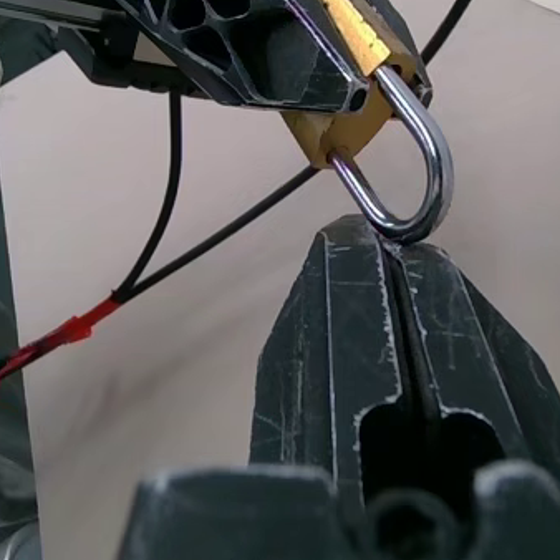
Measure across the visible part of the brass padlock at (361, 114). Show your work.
Actual size ≈ 2.1 cm
Edges: (310, 160), (418, 65)
Apparent size = √((418 − 310)² + (160 − 65)²) = 144 px
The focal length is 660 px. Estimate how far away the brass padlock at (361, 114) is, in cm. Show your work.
Depth = focal length × actual size ÷ apparent size = 660 × 2.1 ÷ 144 = 9.6 cm
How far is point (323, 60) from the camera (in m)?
0.089
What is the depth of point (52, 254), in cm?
39.1
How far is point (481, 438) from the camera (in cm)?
6.0
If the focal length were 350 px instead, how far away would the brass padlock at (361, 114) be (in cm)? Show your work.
Depth = focal length × actual size ÷ apparent size = 350 × 2.1 ÷ 144 = 5.1 cm
